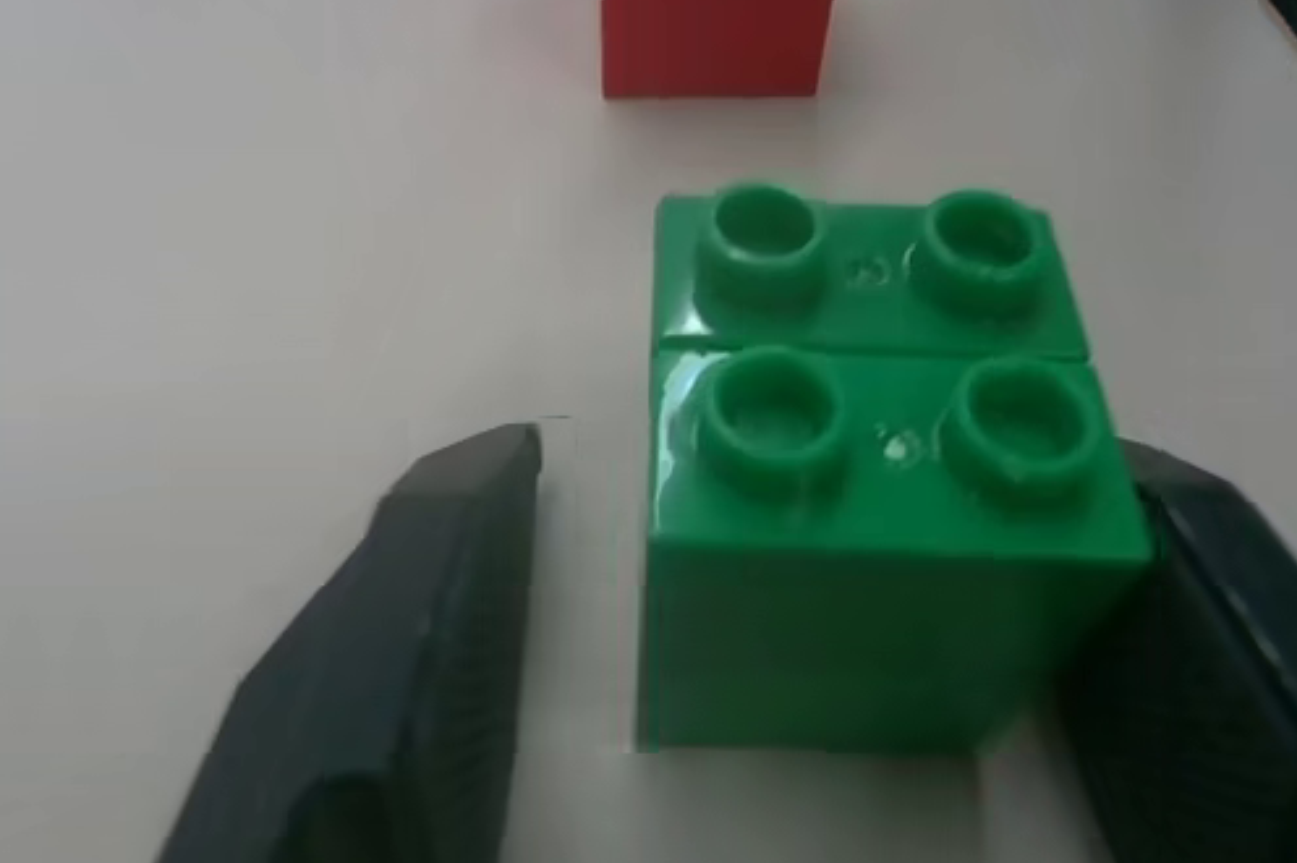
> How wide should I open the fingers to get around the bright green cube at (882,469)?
1.3 inches.
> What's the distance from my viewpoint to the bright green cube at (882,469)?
2.8 inches.
